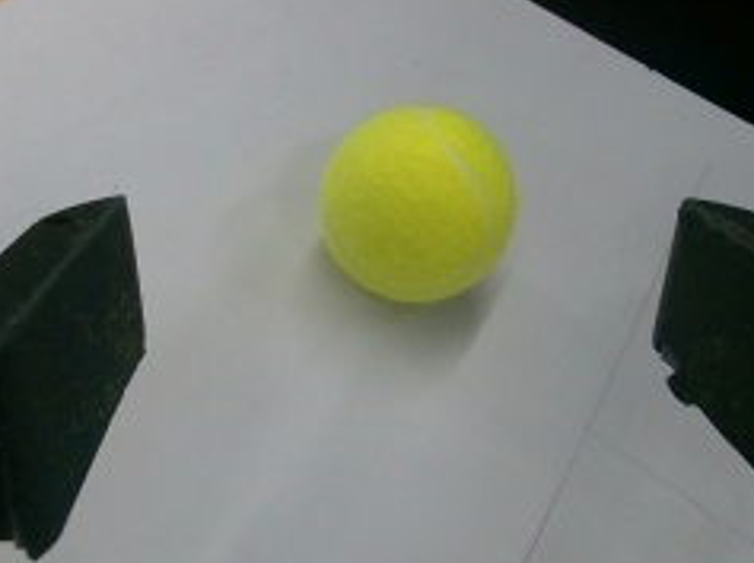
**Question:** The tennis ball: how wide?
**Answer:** Approx. 6.1 cm

